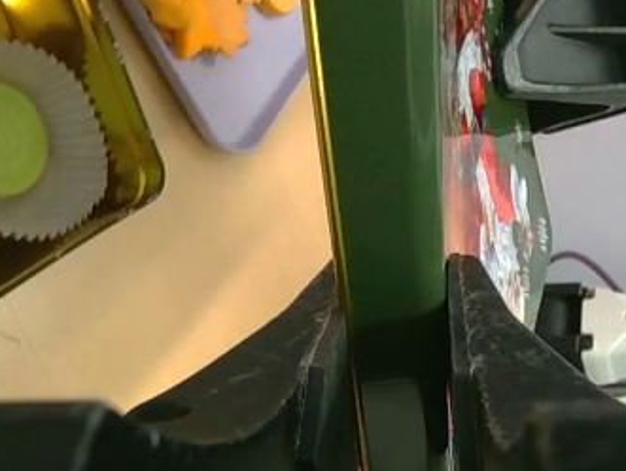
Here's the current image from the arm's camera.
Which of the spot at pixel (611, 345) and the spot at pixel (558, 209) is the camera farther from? spot at pixel (558, 209)
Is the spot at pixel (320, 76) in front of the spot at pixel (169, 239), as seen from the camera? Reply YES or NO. YES
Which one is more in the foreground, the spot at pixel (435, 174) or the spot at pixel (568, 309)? spot at pixel (435, 174)
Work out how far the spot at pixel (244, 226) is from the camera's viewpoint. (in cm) 44.1
